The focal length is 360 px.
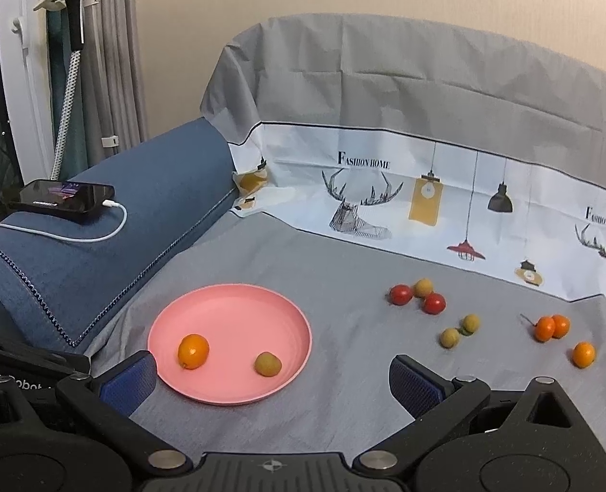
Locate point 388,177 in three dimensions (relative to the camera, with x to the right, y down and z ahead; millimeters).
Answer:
(184, -147, 749)

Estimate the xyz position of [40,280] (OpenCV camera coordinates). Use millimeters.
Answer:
(-286, 34, 317)

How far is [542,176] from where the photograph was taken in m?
0.65

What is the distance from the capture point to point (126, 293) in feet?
1.50

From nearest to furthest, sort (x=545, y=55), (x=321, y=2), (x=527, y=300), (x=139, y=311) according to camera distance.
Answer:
(x=139, y=311) → (x=527, y=300) → (x=545, y=55) → (x=321, y=2)

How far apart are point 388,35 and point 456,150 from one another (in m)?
0.29

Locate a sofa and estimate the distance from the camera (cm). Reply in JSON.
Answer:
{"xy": [373, 406], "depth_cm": 36.6}

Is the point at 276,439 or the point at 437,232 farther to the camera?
the point at 437,232

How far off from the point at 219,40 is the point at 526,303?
3.264 ft

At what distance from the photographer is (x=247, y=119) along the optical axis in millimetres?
749

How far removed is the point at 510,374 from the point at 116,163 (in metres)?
0.69

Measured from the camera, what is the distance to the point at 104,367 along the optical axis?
13.98 inches

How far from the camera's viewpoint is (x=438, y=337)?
46.3 centimetres

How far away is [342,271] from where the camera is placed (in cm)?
58.5

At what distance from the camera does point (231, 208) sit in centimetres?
76.2

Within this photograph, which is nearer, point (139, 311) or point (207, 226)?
point (139, 311)

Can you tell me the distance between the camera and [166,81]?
102.1 cm

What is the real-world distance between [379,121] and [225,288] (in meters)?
0.49
